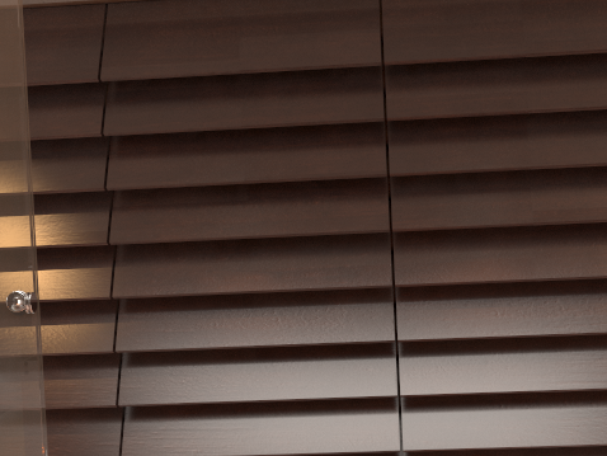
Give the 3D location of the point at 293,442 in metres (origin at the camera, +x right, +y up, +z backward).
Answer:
(-0.03, -0.74, -3.92)

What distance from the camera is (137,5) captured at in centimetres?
403

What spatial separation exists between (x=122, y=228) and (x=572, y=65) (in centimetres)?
165

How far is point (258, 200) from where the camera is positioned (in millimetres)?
3937

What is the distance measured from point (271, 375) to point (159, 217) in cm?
67

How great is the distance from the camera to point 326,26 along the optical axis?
390 cm

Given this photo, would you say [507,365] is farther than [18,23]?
Yes

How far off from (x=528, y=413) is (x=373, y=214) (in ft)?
2.85

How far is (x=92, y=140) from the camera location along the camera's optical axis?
4012mm

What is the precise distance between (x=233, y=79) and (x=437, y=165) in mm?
780

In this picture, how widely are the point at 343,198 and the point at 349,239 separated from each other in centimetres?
15

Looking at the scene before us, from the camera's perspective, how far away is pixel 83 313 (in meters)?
4.02

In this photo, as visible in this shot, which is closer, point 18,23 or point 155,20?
point 18,23

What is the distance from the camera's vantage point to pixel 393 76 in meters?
3.89

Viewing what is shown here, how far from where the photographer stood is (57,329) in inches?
157

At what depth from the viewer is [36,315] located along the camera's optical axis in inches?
93.7

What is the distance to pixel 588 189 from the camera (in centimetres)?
382

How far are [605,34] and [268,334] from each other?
1532 millimetres

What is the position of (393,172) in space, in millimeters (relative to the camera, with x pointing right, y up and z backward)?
(305, 190, -3823)

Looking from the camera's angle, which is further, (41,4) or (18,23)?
(41,4)

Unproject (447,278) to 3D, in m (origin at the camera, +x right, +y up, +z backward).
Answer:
(0.49, -0.17, -3.83)
